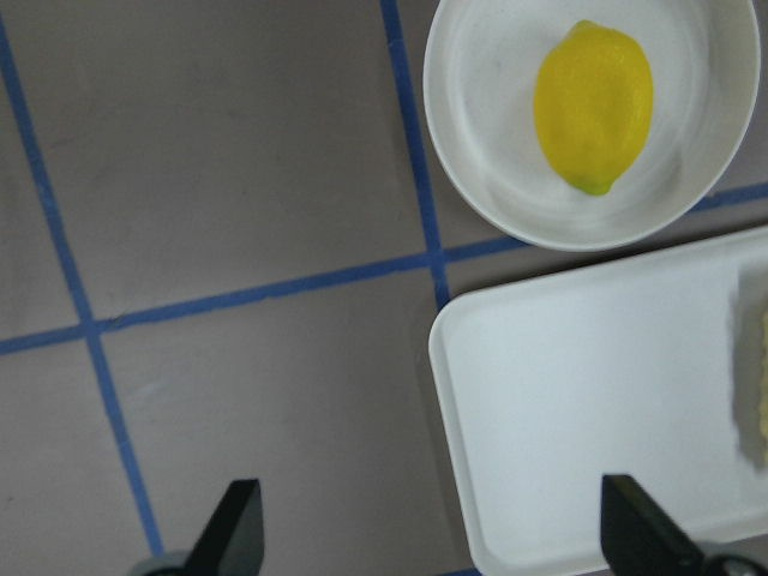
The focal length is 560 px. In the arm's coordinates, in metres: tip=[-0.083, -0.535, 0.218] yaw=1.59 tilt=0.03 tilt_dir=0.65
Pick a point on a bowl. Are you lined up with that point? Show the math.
Bowl: pixel (489, 47)
Where the gripper would land: (399, 330)
Error right in the picture ≈ 0.057 m
Error up in the picture ≈ 0.178 m
Picture right, in the arm's axes = (cos(yaw), sin(yaw)) = (cos(1.59), sin(1.59)) = (-0.019, 1.000)
Picture up, in the arm's axes = (-sin(yaw), cos(yaw)) = (-1.000, -0.019)
Move = error right · picture right + error up · picture up = 0.057 · (-0.019, 1.000) + 0.178 · (-1.000, -0.019) = (-0.179, 0.054) m
New position = tip + move = (-0.083, -0.535) + (-0.179, 0.054) = (-0.262, -0.481) m
Length of the move = √((-0.179)² + 0.054²) = 0.187 m
Lined up (within 0.02 m)? 0.187 ≥ 0.02, so no
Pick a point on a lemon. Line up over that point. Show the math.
Lemon: pixel (593, 99)
Where the gripper would land: (399, 330)
Error right in the picture ≈ 0.103 m
Error up in the picture ≈ 0.137 m
Picture right, in the arm's axes = (cos(yaw), sin(yaw)) = (cos(1.59), sin(1.59)) = (-0.019, 1.000)
Picture up, in the arm's axes = (-sin(yaw), cos(yaw)) = (-1.000, -0.019)
Move = error right · picture right + error up · picture up = 0.103 · (-0.019, 1.000) + 0.137 · (-1.000, -0.019) = (-0.139, 0.100) m
New position = tip + move = (-0.083, -0.535) + (-0.139, 0.100) = (-0.222, -0.435) m
Length of the move = √((-0.139)² + 0.100²) = 0.171 m
Lined up already (within 0.02 m)? 0.171 ≥ 0.02, so no
